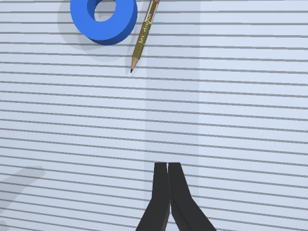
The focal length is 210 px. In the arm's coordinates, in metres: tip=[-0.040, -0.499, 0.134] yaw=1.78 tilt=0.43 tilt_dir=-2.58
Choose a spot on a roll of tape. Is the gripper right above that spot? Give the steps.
Roll of tape: at (108, 28)
Spot straight below the gripper: (174, 139)
Gap right in the image ≈ -0.070 m
Gap up in the image ≈ 0.121 m
Image right, in the arm's axes = (cos(yaw), sin(yaw)) = (cos(1.78), sin(1.78)) = (-0.208, 0.978)
Image up, in the arm's axes = (-sin(yaw), cos(yaw)) = (-0.978, -0.208)
Move = gap right * image right + gap up * image up = -0.070 * (-0.208, 0.978) + 0.121 * (-0.978, -0.208) = (-0.104, -0.094) m
Goal = tip + move = (-0.040, -0.499) + (-0.104, -0.094) = (-0.144, -0.593) m
Length of the move = sqrt((-0.104)^2 + (-0.094)^2) = 0.140 m
Lined up (within 0.02 m)? 0.140 >= 0.02, so no
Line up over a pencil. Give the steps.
Pencil: at (144, 33)
Spot straight below the gripper: (174, 139)
Gap right in the image ≈ -0.033 m
Gap up in the image ≈ 0.117 m
Image right, in the arm's axes = (cos(yaw), sin(yaw)) = (cos(1.78), sin(1.78)) = (-0.208, 0.978)
Image up, in the arm's axes = (-sin(yaw), cos(yaw)) = (-0.978, -0.208)
Move = gap right * image right + gap up * image up = -0.033 * (-0.208, 0.978) + 0.117 * (-0.978, -0.208) = (-0.108, -0.057) m
Goal = tip + move = (-0.040, -0.499) + (-0.108, -0.057) = (-0.148, -0.556) m
Length of the move = sqrt((-0.108)^2 + (-0.057)^2) = 0.122 m
Lined up to begin with (within 0.02 m)? 0.122 >= 0.02, so no
